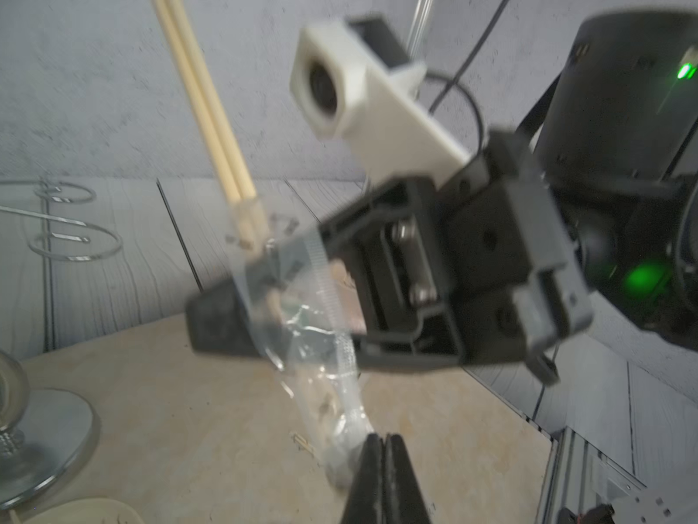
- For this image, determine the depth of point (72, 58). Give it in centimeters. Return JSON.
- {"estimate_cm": 37.8}
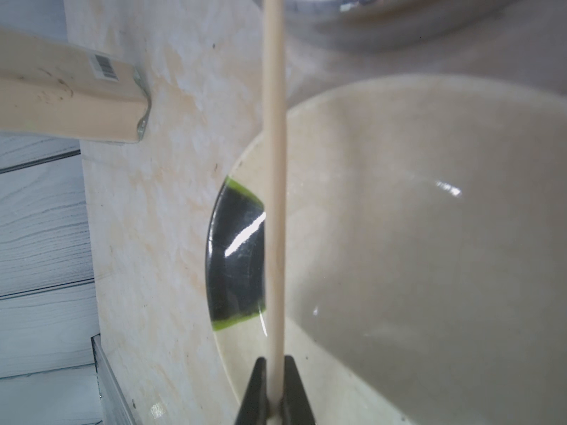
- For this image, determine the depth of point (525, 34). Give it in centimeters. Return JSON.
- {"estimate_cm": 5.7}
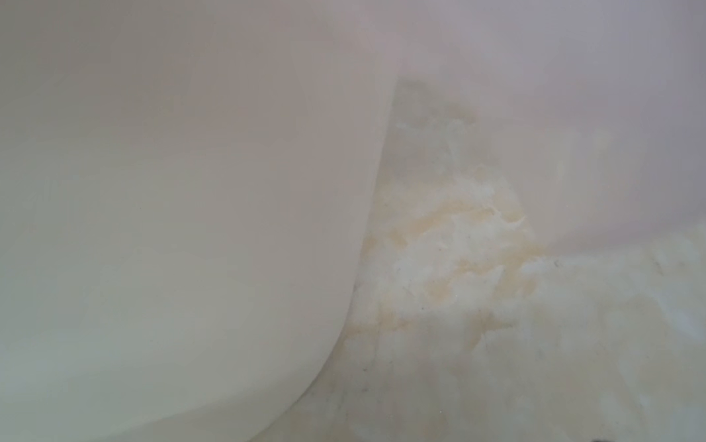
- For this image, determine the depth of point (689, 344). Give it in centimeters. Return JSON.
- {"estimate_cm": 18.9}
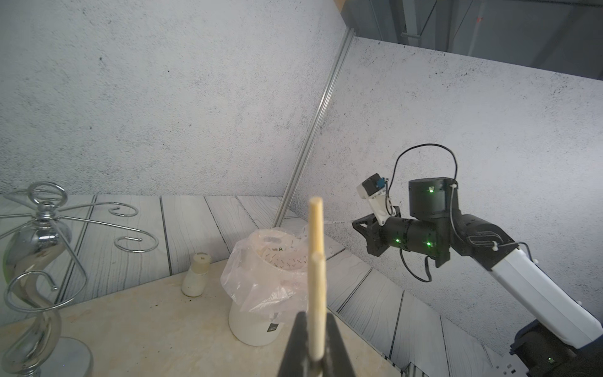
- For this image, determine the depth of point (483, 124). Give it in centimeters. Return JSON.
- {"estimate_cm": 62.1}
